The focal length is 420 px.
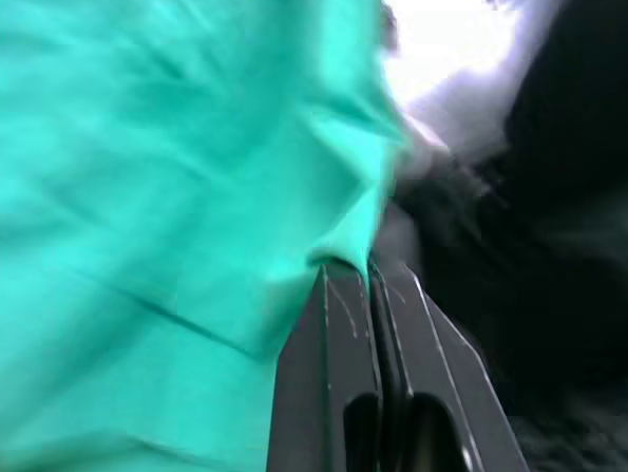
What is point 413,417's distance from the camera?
6.1 cm

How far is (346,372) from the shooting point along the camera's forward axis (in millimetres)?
62

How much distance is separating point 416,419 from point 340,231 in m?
0.044

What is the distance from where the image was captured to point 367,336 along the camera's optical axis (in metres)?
0.067

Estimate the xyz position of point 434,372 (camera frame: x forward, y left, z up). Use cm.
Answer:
(6.3, -1.8, -2.1)

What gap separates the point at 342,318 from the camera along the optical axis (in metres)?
0.069

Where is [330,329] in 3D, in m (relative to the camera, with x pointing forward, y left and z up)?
(0.067, -0.003, -0.015)

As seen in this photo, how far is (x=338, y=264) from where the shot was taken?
82 millimetres

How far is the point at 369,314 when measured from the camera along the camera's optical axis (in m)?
0.072

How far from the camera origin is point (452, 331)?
69mm

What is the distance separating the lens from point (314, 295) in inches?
2.93

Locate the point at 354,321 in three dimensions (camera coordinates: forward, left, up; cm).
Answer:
(6.9, -0.7, -1.4)

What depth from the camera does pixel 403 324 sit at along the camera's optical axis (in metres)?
0.069
